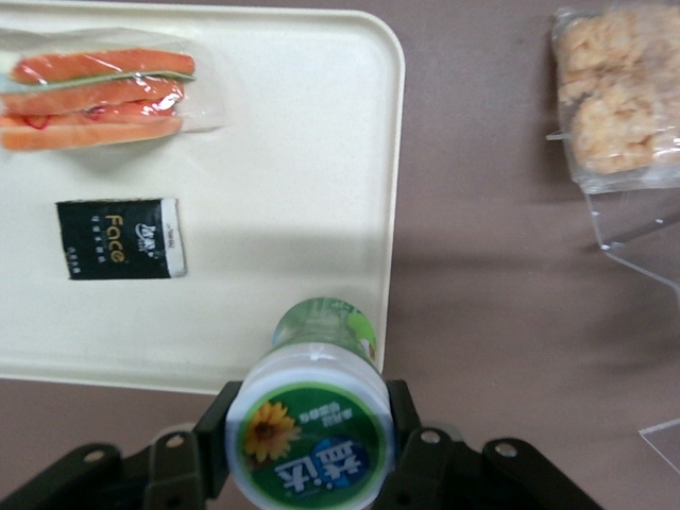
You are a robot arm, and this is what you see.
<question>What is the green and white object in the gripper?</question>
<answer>a plastic gum bottle</answer>
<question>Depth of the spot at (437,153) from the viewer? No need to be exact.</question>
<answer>274 mm</answer>
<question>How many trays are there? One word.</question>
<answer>One</answer>
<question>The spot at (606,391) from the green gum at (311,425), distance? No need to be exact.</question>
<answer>280 mm</answer>
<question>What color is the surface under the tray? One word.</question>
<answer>Brown</answer>
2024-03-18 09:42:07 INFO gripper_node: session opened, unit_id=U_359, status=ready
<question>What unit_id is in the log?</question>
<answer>U_359</answer>
